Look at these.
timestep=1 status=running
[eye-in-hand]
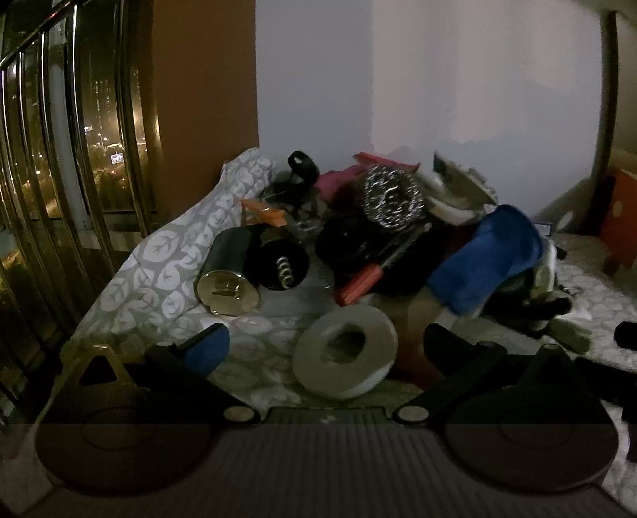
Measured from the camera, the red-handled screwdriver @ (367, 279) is 18.0 centimeters away.
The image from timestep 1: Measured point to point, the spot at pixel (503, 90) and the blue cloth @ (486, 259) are 22.3 centimeters apart.
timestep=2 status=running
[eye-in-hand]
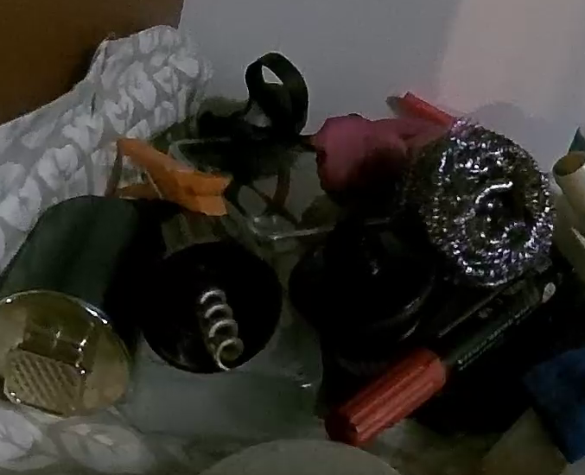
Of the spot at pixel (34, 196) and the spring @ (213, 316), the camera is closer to the spring @ (213, 316).
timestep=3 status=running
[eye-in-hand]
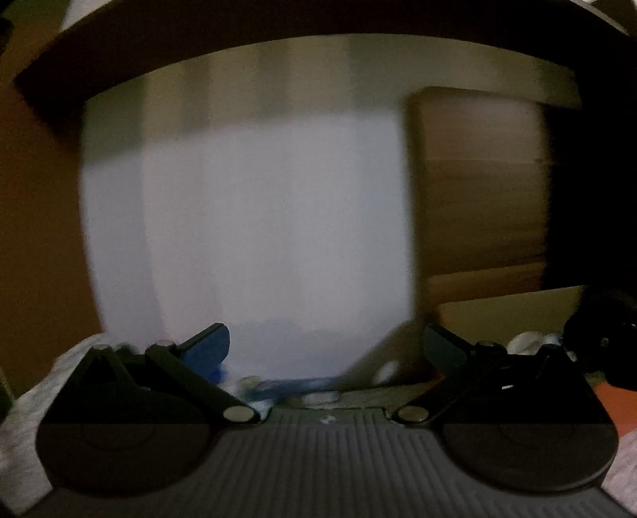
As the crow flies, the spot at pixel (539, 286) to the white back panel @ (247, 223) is 38.8 centimeters.
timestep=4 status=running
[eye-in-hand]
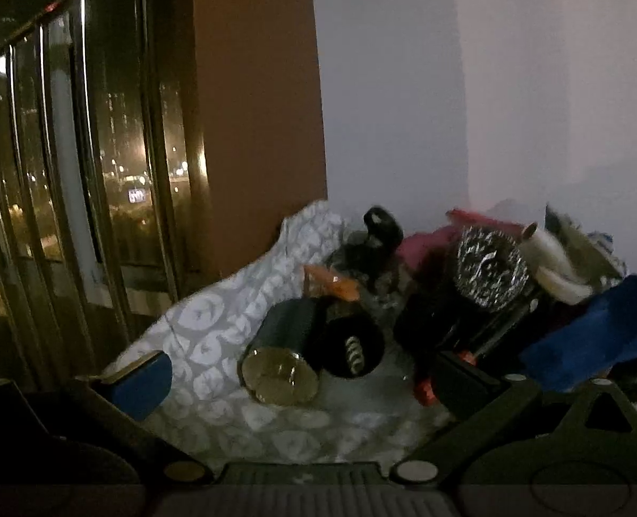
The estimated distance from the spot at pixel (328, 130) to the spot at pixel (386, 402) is 23.7 centimeters.
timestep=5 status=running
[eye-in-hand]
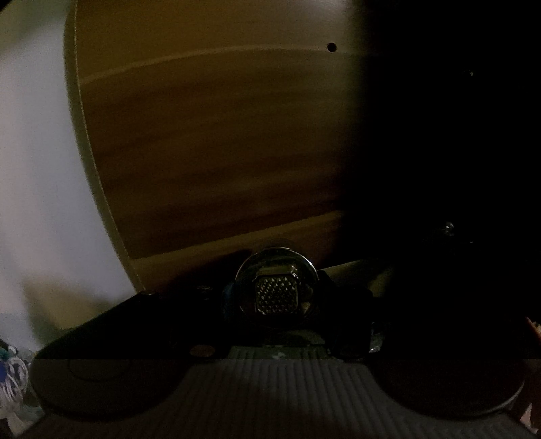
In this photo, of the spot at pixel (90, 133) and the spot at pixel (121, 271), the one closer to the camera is the spot at pixel (90, 133).
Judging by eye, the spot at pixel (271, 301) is 11.9 centimeters from the camera.
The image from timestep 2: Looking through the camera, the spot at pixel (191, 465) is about 15.2 centimeters away.
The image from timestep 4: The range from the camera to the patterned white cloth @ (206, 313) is 20.1 centimeters.
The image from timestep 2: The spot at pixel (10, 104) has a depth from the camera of 15.9 centimeters.
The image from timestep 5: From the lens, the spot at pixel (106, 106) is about 10.3 centimeters away.
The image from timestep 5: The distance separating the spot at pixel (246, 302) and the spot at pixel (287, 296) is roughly 2.2 centimeters.
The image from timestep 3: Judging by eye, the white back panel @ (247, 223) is 32.0 centimeters from the camera.
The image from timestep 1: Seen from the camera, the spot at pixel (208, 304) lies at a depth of 18.1 centimeters.
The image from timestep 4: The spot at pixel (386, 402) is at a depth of 19.1 centimeters.
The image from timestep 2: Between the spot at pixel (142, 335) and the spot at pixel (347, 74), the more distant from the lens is the spot at pixel (347, 74).
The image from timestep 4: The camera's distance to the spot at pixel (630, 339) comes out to 14.4 centimeters.
